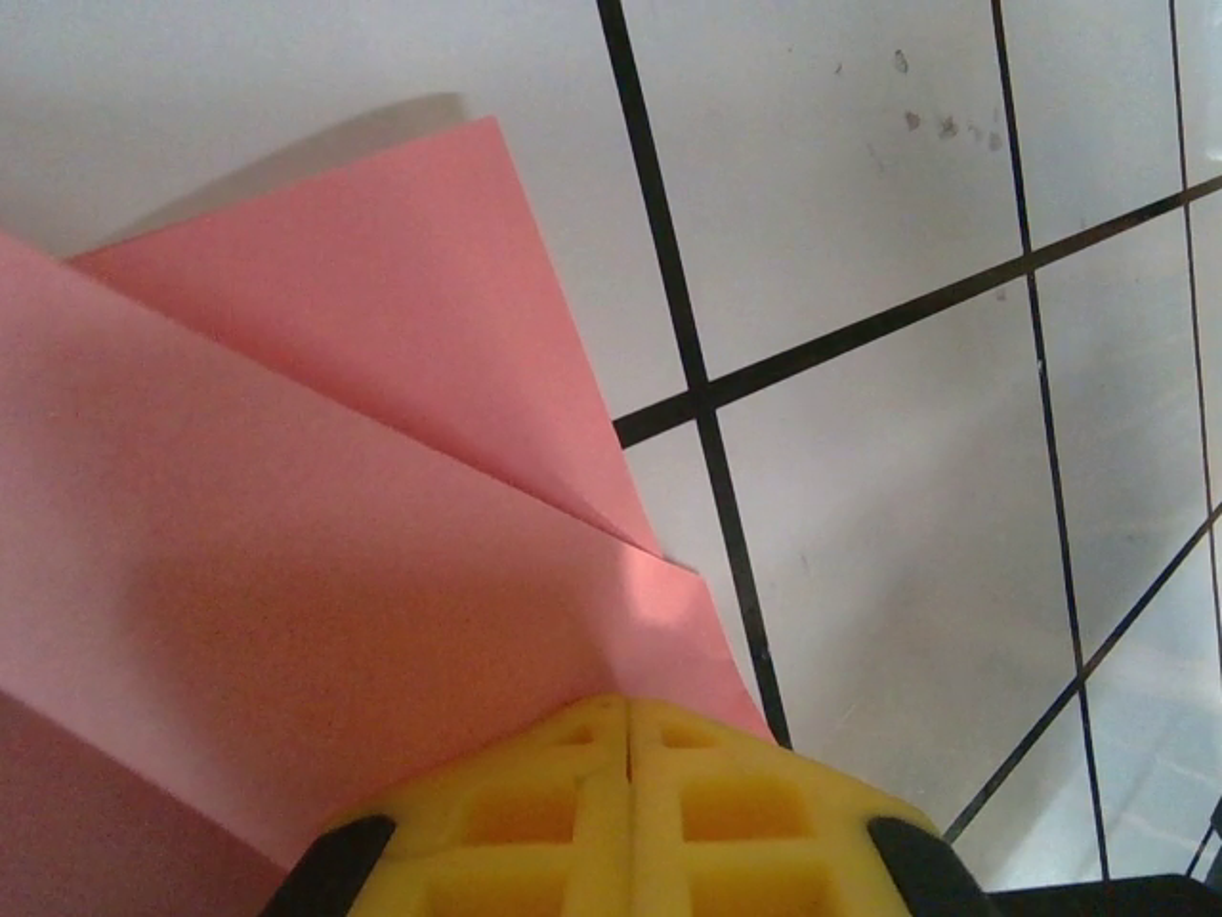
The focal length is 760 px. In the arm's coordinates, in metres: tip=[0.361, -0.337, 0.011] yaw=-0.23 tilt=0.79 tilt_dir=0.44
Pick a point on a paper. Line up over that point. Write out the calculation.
Paper: pixel (312, 564)
Going straight down, the gripper lands at: (610, 734)
Offset right in the image ≈ -0.037 m
Offset up in the image ≈ 0.024 m
Image right, in the arm's axes = (cos(yaw), sin(yaw)) = (cos(-0.23), sin(-0.23)) = (0.974, -0.228)
Image up, in the arm's axes = (-sin(yaw), cos(yaw)) = (0.228, 0.974)
Move = offset right × image right + offset up × image up = -0.037 × (0.974, -0.228) + 0.024 × (0.228, 0.974) = (-0.031, 0.032) m
Goal = tip + move = (0.361, -0.337) + (-0.031, 0.032) = (0.330, -0.305) m
Length of the move = √((-0.031)² + 0.032²) = 0.045 m
Lined up to begin with (within 0.02 m)? 0.045 ≥ 0.02, so no
